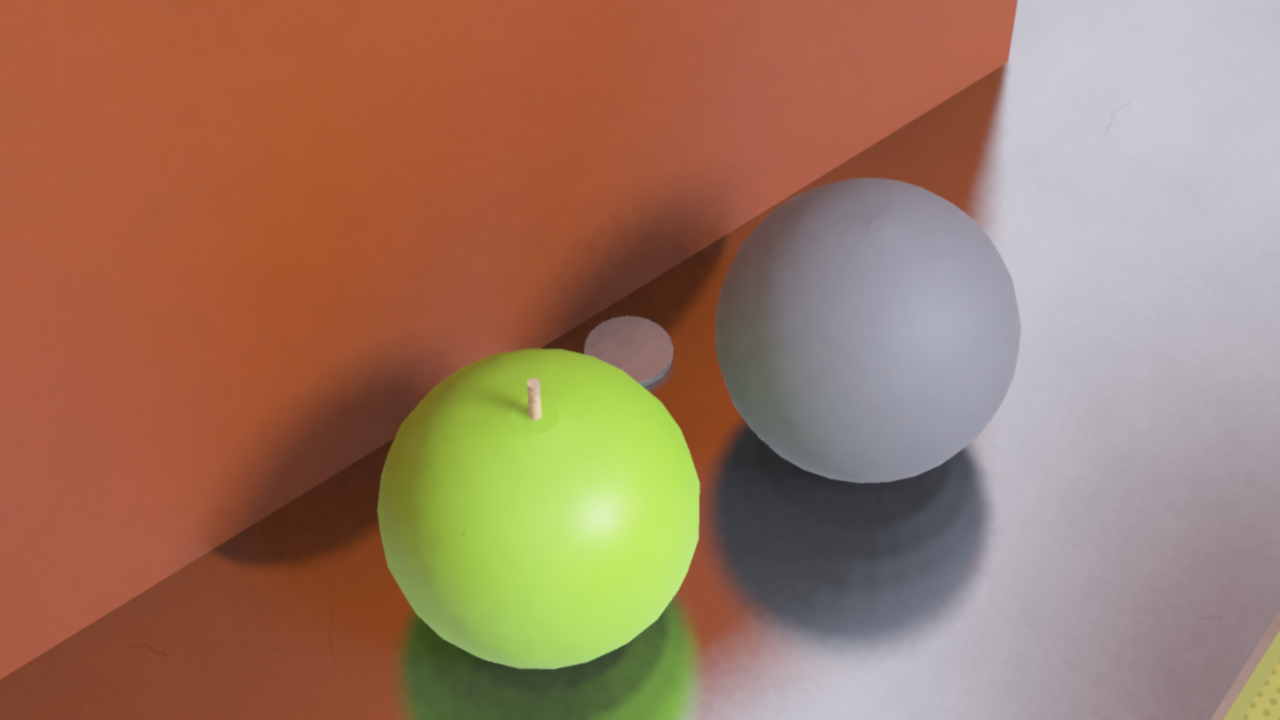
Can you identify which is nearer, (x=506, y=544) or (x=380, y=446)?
(x=506, y=544)

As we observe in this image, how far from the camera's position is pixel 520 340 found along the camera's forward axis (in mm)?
582

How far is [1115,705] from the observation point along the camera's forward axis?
20.75 inches

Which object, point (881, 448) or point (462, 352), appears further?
point (462, 352)

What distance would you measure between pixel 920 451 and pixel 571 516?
0.278ft

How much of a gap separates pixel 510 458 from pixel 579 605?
32 mm

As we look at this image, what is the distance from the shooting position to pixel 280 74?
472 millimetres

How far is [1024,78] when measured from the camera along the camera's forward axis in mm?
649

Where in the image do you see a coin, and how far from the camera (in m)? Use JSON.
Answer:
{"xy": [632, 347], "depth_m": 0.588}

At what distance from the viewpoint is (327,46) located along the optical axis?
0.476 metres

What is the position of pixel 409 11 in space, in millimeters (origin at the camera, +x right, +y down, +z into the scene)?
(-45, -67, 485)

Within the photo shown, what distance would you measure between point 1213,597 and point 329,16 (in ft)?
0.752

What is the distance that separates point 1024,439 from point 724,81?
0.350 ft

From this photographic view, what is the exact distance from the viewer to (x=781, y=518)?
1.832 feet

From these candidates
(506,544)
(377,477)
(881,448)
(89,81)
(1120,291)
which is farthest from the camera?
(1120,291)

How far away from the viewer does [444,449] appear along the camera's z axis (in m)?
0.498

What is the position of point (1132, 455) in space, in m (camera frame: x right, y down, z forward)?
(0.112, 0.022, 0.570)

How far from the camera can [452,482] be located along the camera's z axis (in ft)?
1.621
